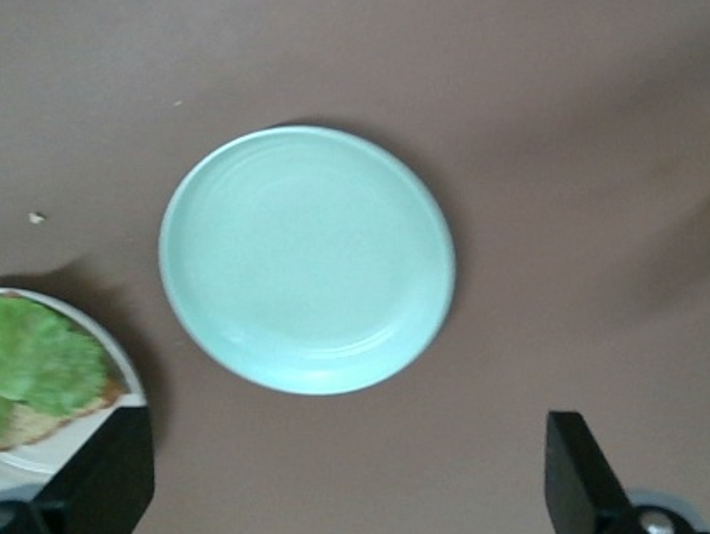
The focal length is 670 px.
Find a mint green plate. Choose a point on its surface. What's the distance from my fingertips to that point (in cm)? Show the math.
Where the fingertips would meet: at (356, 425), depth ≈ 16.4 cm
Mint green plate: at (305, 252), depth ≈ 47.1 cm
Forward = object depth - fingertip depth = 47.1 - 16.4 = 30.7 cm
Right of the fingertips ≈ -5.6 cm
Down from the fingertips ≈ -1.0 cm
Distance = sqrt(forward^2 + right^2 + down^2) = sqrt(30.7^2 + (-5.6)^2 + (-1.0)^2) = 31.2 cm
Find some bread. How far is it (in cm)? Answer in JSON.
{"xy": [28, 425], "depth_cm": 51.3}
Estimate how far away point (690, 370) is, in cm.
48.5
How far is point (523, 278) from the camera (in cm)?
47.1
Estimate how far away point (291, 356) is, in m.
0.49
